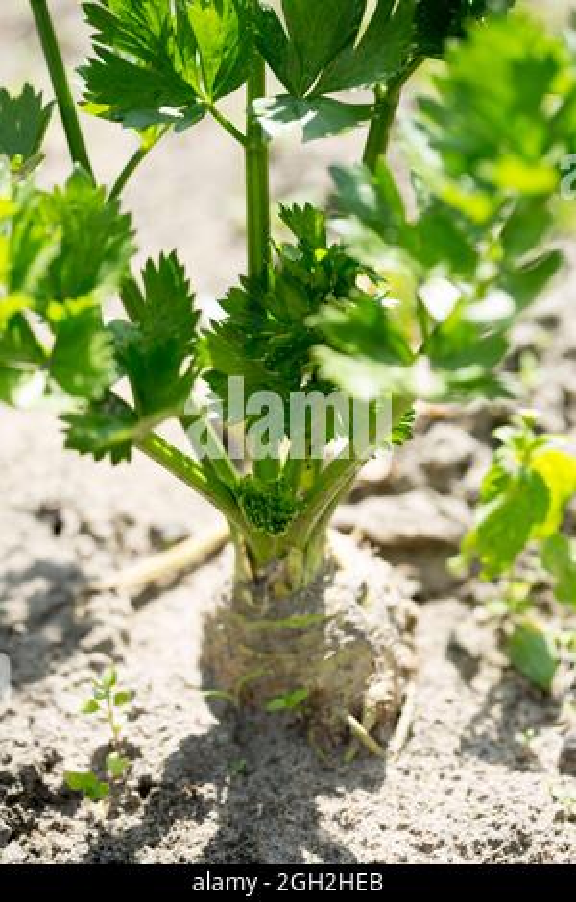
1. Confirm or deny: the green stem @ (258,179) is wider than 2 centimetres. Reply YES or NO.
NO
2. From the camera's point of view, is the small green sprout @ (114,720) or the green leaf @ (160,340) farther away?
The small green sprout
3. What's the minimum gripper opening that fits around the small green sprout @ (114,720) in cm? Don't use digits.
Two centimetres
4. Looking at this photo, what's the depth of the green stem @ (258,179) in cm? Don't use digits.
Eighty-nine centimetres
5. Give me the longest visible dimension of the small green sprout @ (114,720). (in cm) Don't use digits.
Six centimetres
